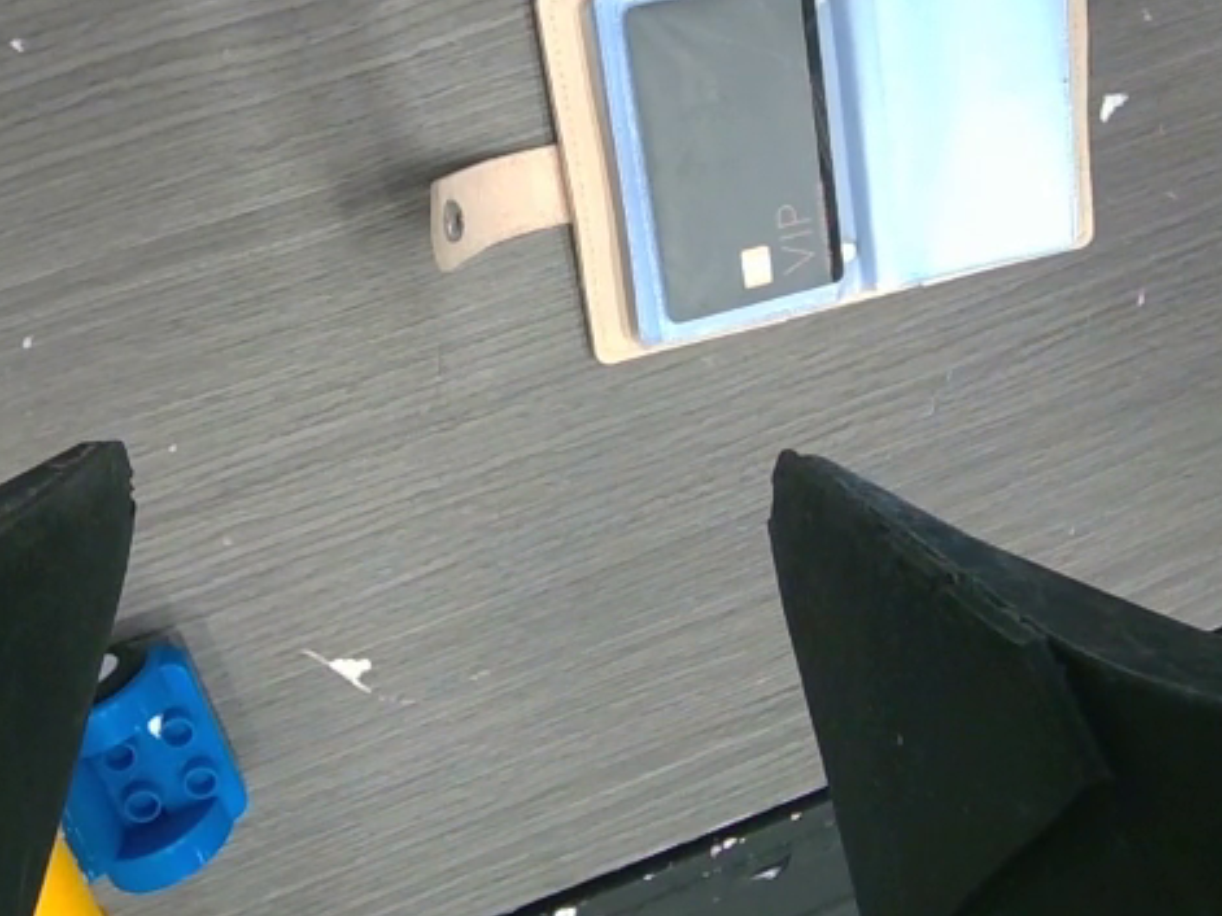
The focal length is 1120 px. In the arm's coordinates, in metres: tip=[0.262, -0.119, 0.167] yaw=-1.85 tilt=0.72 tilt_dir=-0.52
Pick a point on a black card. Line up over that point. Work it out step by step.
Black card: pixel (730, 144)
Where the gripper would land: (330, 297)
Offset right in the picture ≈ 0.107 m
Offset up in the picture ≈ 0.040 m
Picture right, in the arm's axes = (cos(yaw), sin(yaw)) = (cos(-1.85), sin(-1.85)) = (-0.276, -0.961)
Picture up, in the arm's axes = (-sin(yaw), cos(yaw)) = (0.961, -0.276)
Move = offset right · picture right + offset up · picture up = 0.107 · (-0.276, -0.961) + 0.040 · (0.961, -0.276) = (0.009, -0.114) m
Goal = tip + move = (0.262, -0.119) + (0.009, -0.114) = (0.271, -0.233) m
Distance to move = √(0.009² + (-0.114)²) = 0.114 m
Lined up before the move (within 0.02 m)? 0.114 ≥ 0.02, so no
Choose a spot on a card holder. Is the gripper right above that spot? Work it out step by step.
Card holder: pixel (821, 131)
Where the gripper would land: (330, 297)
Offset right in the picture ≈ 0.134 m
Offset up in the picture ≈ 0.044 m
Picture right, in the arm's axes = (cos(yaw), sin(yaw)) = (cos(-1.85), sin(-1.85)) = (-0.276, -0.961)
Picture up, in the arm's axes = (-sin(yaw), cos(yaw)) = (0.961, -0.276)
Move = offset right · picture right + offset up · picture up = 0.134 · (-0.276, -0.961) + 0.044 · (0.961, -0.276) = (0.005, -0.141) m
Goal = tip + move = (0.262, -0.119) + (0.005, -0.141) = (0.267, -0.260) m
Distance to move = √(0.005² + (-0.141)²) = 0.141 m
Lined up (within 0.02 m)? 0.141 ≥ 0.02, so no
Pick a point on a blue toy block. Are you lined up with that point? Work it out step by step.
Blue toy block: pixel (151, 792)
Where the gripper would land: (330, 297)
Offset right in the picture ≈ -0.051 m
Offset up in the picture ≈ -0.125 m
Picture right, in the arm's axes = (cos(yaw), sin(yaw)) = (cos(-1.85), sin(-1.85)) = (-0.276, -0.961)
Picture up, in the arm's axes = (-sin(yaw), cos(yaw)) = (0.961, -0.276)
Move = offset right · picture right + offset up · picture up = -0.051 · (-0.276, -0.961) + (-0.125) · (0.961, -0.276) = (-0.106, 0.084) m
Goal = tip + move = (0.262, -0.119) + (-0.106, 0.084) = (0.156, -0.035) m
Distance to move = √((-0.106)² + 0.084²) = 0.135 m
Lined up (within 0.02 m)? 0.135 ≥ 0.02, so no
